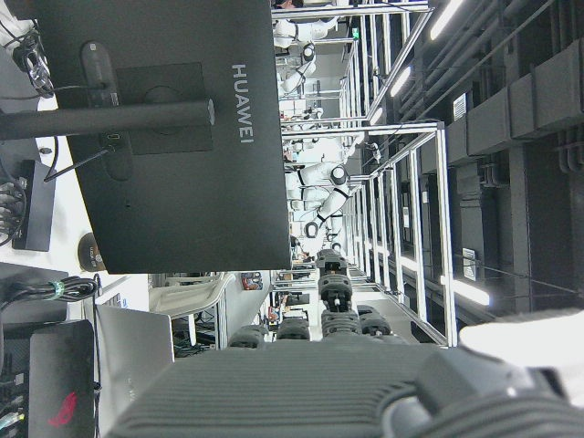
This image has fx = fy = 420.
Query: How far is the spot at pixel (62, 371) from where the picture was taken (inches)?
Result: 25.6 inches.
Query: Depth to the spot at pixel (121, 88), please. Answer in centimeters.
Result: 60.1 centimeters.
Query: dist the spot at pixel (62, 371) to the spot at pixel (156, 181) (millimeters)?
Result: 327 millimeters.
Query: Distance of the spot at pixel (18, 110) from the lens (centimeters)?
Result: 63.1 centimeters.
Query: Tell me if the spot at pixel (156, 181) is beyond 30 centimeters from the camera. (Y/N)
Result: Y.
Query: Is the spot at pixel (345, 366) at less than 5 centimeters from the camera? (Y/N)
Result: N.
